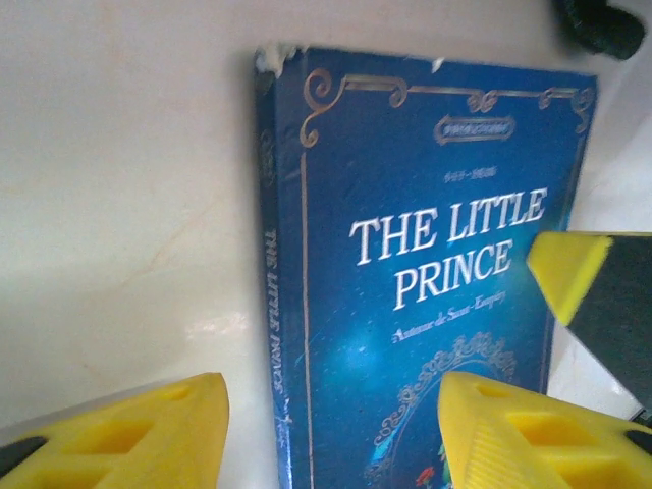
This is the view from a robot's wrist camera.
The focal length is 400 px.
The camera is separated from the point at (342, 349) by 11.9 centimetres.
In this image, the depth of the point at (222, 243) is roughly 10.1 centimetres.
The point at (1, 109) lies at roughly 7.1 centimetres from the camera.
